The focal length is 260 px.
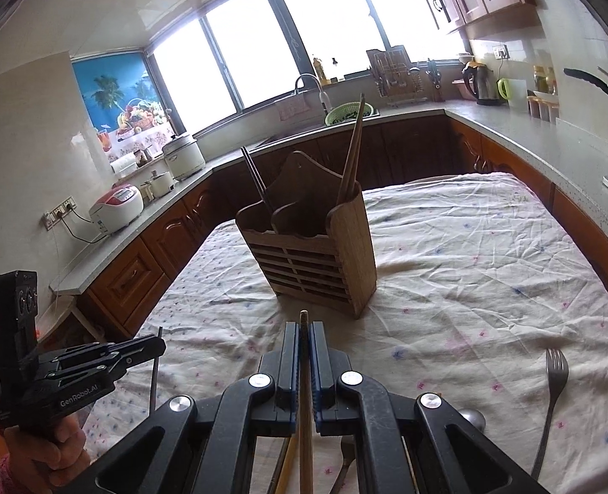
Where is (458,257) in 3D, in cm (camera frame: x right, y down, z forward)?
(21.4, 1.1, 31.4)

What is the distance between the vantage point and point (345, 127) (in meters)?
1.245

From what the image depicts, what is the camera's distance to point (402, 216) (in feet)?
1.454

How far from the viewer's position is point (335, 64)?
152.2 cm

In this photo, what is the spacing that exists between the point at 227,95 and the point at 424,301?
7.657ft

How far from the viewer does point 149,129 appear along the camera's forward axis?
183.2 cm

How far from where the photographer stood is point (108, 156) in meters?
1.440

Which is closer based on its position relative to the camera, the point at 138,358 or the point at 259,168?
the point at 138,358

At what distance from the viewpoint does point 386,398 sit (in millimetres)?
62

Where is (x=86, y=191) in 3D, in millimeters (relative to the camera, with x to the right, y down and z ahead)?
(-1366, -379, 1175)

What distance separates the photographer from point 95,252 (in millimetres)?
1021

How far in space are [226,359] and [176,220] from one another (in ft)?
3.793

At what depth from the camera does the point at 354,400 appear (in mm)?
66

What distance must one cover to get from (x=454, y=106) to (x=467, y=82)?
18.3cm

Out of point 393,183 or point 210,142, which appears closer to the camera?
point 393,183

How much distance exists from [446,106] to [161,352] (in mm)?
1519

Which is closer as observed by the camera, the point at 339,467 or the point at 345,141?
the point at 339,467

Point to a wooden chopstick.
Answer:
(305,415)
